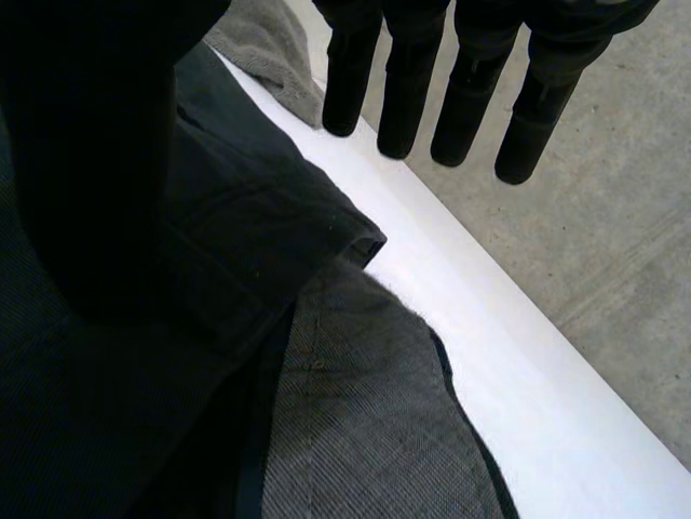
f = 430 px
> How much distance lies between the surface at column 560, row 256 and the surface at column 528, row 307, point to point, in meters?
0.081 meters
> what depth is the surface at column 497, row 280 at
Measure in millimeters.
479 millimeters
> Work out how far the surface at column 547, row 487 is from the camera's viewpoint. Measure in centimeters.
21.7 centimeters
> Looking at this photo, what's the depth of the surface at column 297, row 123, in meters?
0.420 meters
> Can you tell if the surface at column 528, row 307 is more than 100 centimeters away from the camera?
no
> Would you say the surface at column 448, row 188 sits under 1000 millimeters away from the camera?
yes
